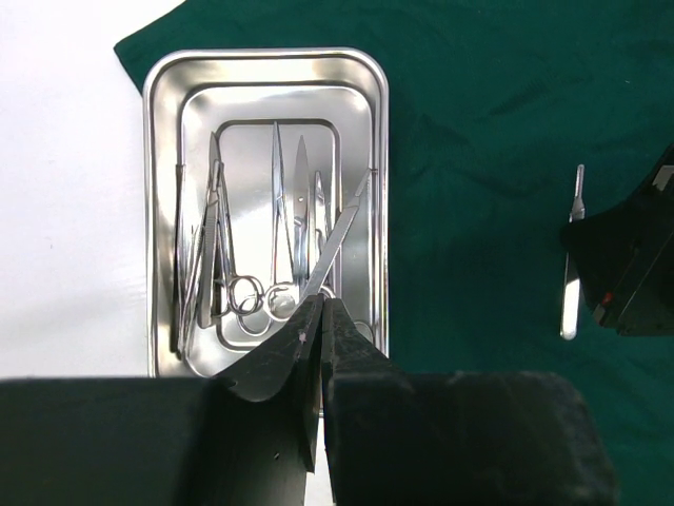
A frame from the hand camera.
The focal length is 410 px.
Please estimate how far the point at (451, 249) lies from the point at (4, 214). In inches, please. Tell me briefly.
Measured in 3D, the distance from the point at (451, 249) to the point at (4, 214) is 13 inches.
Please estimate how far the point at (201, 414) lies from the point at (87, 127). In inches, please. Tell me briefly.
Measured in 3D, the distance from the point at (201, 414) to the point at (87, 127) is 14 inches.
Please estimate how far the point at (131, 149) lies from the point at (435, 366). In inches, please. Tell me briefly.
Measured in 3D, the distance from the point at (131, 149) to the point at (435, 366) is 11 inches.
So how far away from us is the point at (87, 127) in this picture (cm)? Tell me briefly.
In this image, the depth of the point at (87, 127) is roughly 31 centimeters.
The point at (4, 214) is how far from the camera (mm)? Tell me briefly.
In camera coordinates, the point at (4, 214) has a depth of 313 millimeters.
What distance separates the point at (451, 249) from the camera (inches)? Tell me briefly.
The point at (451, 249) lies at roughly 12 inches from the camera.
